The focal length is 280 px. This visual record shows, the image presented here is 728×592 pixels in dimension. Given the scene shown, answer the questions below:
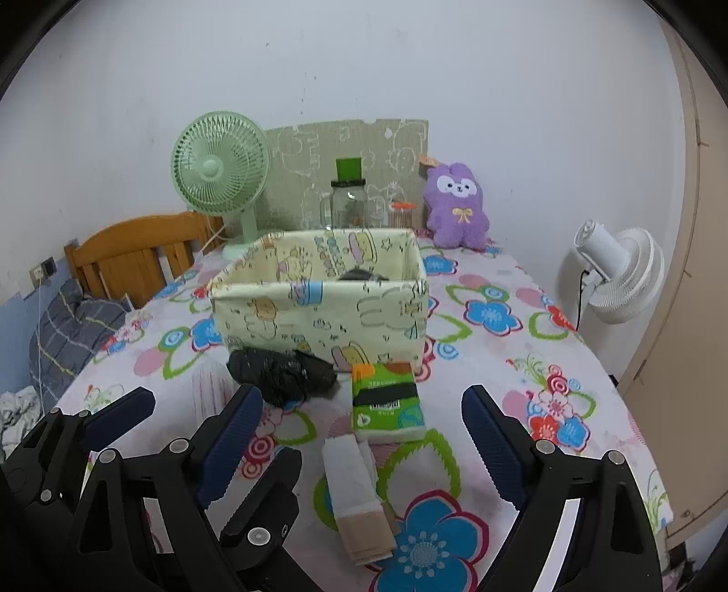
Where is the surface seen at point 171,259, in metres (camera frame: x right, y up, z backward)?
(-0.606, 0.168, -0.733)

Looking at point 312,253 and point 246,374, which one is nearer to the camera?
point 246,374

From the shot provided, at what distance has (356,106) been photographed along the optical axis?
0.530 m

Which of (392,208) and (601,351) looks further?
(601,351)

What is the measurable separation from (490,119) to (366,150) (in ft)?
1.057

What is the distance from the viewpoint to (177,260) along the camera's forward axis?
0.733 meters

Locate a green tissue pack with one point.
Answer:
(387, 401)

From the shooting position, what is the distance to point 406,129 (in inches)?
21.75

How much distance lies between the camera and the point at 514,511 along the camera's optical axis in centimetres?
13.6

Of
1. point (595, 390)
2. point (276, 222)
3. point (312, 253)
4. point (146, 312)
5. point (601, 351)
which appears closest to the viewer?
point (595, 390)

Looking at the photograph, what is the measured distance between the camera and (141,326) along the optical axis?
352 mm

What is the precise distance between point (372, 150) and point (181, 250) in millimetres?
619

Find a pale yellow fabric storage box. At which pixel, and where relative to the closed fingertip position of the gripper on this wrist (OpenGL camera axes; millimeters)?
(319, 310), offset (-35, 38, -95)

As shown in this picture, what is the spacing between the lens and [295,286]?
213 mm

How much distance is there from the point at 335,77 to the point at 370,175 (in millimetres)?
273

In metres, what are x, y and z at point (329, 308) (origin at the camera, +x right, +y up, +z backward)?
(-0.025, 0.003, -0.222)

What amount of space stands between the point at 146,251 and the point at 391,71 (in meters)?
0.901

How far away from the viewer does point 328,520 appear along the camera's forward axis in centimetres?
14.7

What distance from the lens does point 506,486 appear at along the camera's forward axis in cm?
6.5
